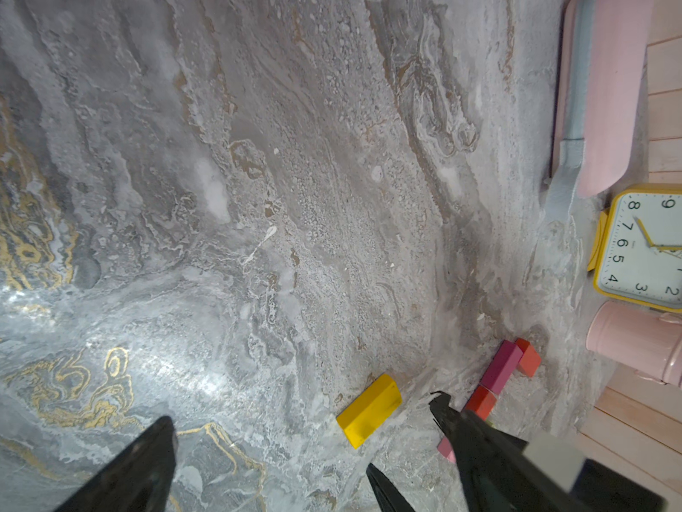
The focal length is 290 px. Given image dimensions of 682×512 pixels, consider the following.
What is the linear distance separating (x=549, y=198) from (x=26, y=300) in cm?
41.7

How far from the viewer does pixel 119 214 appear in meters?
0.128

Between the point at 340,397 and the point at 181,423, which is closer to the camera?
the point at 181,423

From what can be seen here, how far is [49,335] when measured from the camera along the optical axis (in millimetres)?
123

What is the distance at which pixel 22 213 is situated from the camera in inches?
4.31

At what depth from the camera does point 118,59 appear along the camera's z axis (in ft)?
0.381

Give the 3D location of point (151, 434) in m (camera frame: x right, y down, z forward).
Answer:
(-0.053, 0.047, 0.074)

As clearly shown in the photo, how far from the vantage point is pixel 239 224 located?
0.161 meters

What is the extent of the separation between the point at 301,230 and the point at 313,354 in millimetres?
90

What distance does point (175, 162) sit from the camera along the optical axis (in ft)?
0.448

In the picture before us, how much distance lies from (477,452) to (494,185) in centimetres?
25.3

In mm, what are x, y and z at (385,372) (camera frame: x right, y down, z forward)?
(39, 100, 265)

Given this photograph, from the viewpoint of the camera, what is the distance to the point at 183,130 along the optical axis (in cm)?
13.6

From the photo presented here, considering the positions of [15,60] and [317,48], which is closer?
[15,60]

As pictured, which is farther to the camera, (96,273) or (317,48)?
(317,48)

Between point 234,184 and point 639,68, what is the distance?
1.218 ft

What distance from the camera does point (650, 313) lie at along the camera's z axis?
50.0cm
